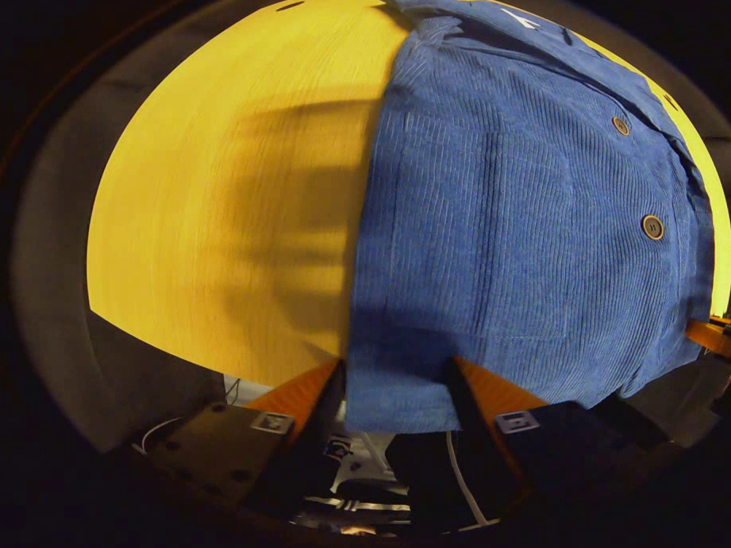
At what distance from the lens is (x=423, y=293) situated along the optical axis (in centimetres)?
12.4

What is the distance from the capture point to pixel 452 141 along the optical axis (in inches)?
4.50

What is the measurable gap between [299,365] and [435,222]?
12.0cm

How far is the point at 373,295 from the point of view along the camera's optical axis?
0.128m

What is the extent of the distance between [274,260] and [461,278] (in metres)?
0.101

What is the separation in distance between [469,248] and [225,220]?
14.2 cm

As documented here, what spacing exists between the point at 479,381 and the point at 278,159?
17.2 centimetres

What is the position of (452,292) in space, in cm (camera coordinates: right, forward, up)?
(4.4, 12.3, -1.1)

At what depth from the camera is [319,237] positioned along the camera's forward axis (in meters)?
0.130

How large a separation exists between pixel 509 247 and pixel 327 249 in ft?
0.312

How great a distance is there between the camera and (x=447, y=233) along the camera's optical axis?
4.72 inches

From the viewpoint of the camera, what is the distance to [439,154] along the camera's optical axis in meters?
0.116

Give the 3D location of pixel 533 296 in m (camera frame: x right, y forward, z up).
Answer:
(0.092, 0.117, -0.014)

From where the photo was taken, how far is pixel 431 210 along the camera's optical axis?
0.392ft

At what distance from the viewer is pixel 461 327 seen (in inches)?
4.87

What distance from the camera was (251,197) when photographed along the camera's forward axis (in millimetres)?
133

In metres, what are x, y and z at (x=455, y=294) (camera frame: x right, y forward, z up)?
(0.046, 0.122, -0.012)

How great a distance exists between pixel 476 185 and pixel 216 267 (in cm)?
16.1
